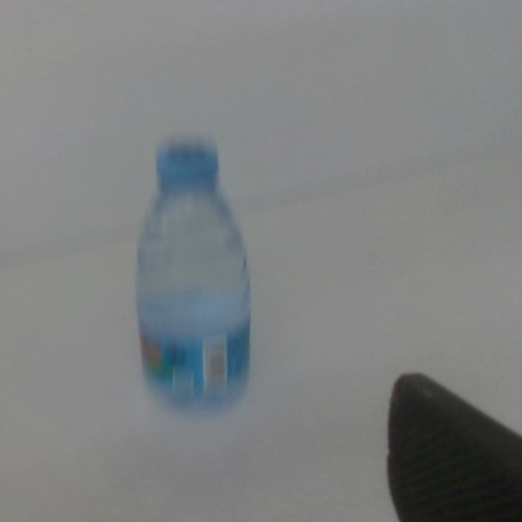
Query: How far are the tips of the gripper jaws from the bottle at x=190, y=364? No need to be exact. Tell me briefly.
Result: The gap between the jaw tips and the bottle at x=190, y=364 is about 24 centimetres.
